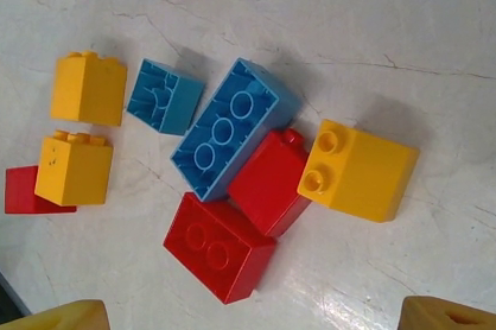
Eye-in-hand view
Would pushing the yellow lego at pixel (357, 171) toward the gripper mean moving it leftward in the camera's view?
yes
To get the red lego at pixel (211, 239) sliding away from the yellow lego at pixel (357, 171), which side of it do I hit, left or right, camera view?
right
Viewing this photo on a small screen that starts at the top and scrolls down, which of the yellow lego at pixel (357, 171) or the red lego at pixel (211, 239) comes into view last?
the red lego
